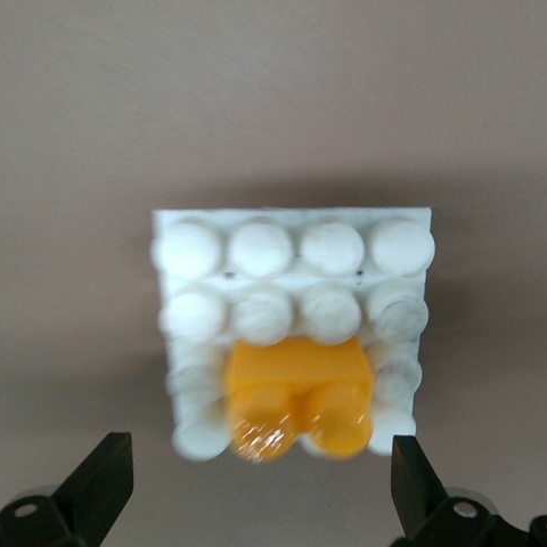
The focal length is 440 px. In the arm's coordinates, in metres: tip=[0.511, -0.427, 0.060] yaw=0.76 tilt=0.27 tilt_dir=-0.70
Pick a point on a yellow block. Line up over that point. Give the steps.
Yellow block: pixel (295, 381)
Spot straight below the gripper: (265, 417)
Gap right in the image ≈ 0.013 m
Gap up in the image ≈ 0.008 m
Image right, in the arm's axes = (cos(yaw), sin(yaw)) = (cos(0.76), sin(0.76)) = (0.725, 0.689)
Image up, in the arm's axes = (-sin(yaw), cos(yaw)) = (-0.689, 0.725)
Move = gap right × image right + gap up × image up = 0.013 × (0.725, 0.689) + 0.008 × (-0.689, 0.725) = (0.004, 0.015) m
Goal = tip + move = (0.511, -0.427) + (0.004, 0.015) = (0.515, -0.412) m
Distance to move = √(0.004² + 0.015²) = 0.016 m
Already lined up (within 0.02 m)? 0.016 < 0.02, so yes
